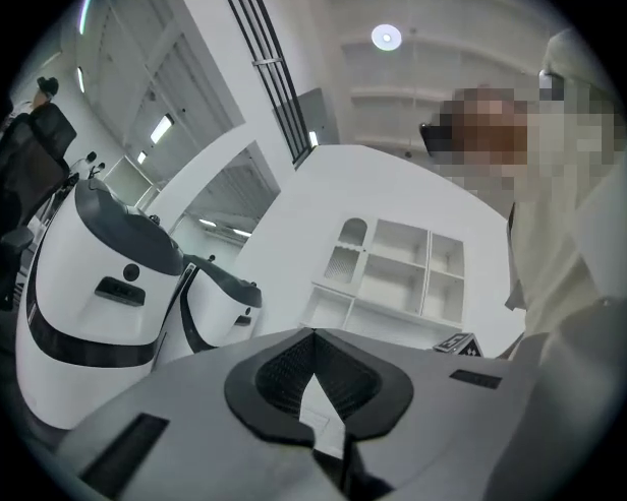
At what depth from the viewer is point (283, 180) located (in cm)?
205.8

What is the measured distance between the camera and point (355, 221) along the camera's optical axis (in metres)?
1.16

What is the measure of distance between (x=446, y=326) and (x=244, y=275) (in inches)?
68.02

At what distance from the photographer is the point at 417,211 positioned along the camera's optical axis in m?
1.35

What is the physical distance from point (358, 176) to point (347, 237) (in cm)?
117.5

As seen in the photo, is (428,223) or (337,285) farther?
(428,223)

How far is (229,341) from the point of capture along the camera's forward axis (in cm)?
77.5

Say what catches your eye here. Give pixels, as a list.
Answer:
- robots (95,285)

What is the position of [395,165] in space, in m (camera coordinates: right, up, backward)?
(1.130, 1.186, -1.810)

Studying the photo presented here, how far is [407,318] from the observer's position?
875 mm

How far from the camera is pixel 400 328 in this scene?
93.4 centimetres

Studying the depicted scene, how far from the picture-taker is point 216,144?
1.08m

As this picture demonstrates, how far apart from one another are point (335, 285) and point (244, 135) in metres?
1.69

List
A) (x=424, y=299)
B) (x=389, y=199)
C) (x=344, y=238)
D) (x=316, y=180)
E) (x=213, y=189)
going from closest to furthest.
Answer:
(x=424, y=299), (x=344, y=238), (x=389, y=199), (x=316, y=180), (x=213, y=189)

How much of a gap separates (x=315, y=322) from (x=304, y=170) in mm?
2126

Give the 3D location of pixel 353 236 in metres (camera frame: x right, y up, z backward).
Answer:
(0.296, 0.105, -1.102)

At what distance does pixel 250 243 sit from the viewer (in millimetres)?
1705

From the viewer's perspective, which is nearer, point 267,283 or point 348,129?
point 267,283
